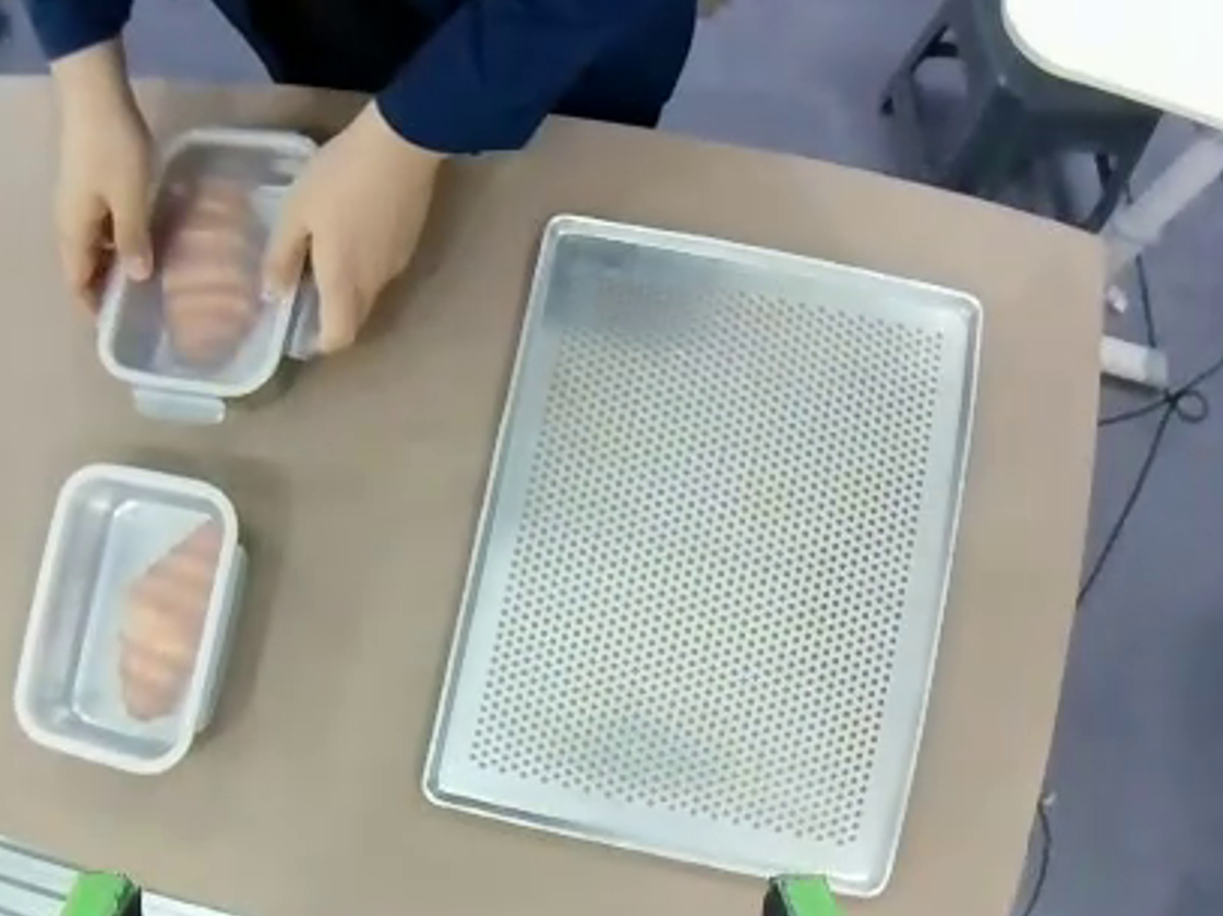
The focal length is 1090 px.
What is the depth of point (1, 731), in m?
0.75
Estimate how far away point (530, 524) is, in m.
0.71
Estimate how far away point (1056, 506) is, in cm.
66.1
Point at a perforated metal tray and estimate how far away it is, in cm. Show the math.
Position in the image: (704, 548)
Edges: (485, 503), (946, 603)
Size in pixels = sqrt((946 - 485)^2 + (603 - 503)^2) = 472 px
Actual size: about 31.2 cm
Distance from the camera = focal length * actual size / size in pixels = 1090 * 31.2 / 472 = 72.1 cm
